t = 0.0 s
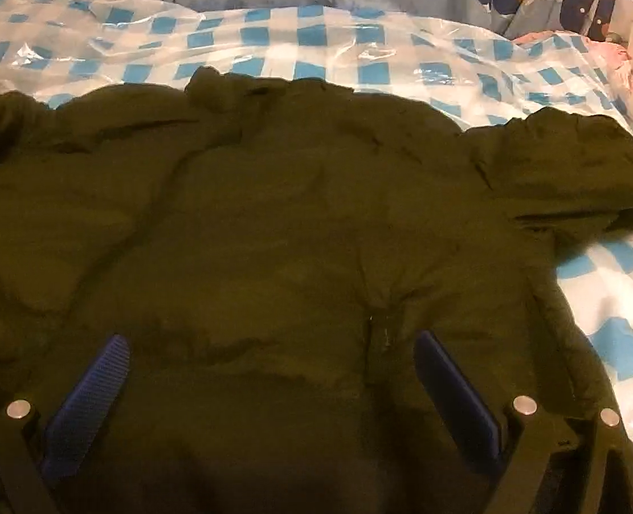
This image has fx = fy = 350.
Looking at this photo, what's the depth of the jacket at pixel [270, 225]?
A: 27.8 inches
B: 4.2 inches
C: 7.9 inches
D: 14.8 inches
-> C: 7.9 inches
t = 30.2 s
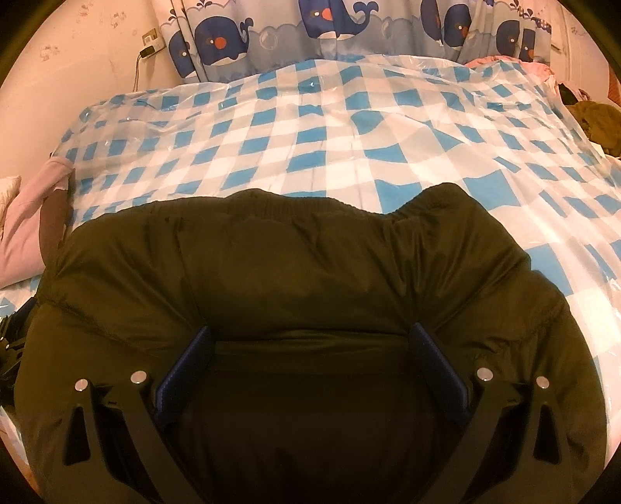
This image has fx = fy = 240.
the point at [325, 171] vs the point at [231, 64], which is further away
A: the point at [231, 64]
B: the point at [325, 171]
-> A: the point at [231, 64]
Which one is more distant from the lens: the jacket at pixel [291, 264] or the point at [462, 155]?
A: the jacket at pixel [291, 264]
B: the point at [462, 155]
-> B: the point at [462, 155]
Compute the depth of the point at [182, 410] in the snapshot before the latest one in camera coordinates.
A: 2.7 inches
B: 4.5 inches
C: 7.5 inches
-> B: 4.5 inches
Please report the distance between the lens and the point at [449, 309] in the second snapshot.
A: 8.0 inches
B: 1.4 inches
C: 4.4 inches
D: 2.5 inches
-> C: 4.4 inches
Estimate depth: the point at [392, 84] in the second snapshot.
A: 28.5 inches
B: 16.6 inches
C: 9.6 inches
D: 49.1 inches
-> B: 16.6 inches
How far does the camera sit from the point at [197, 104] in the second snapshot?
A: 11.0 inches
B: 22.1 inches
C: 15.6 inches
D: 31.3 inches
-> B: 22.1 inches
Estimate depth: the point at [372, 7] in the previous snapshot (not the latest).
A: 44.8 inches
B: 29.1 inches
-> B: 29.1 inches
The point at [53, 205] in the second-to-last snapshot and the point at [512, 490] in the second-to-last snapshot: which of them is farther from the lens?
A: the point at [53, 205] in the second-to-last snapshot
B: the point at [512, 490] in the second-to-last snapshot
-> A: the point at [53, 205] in the second-to-last snapshot
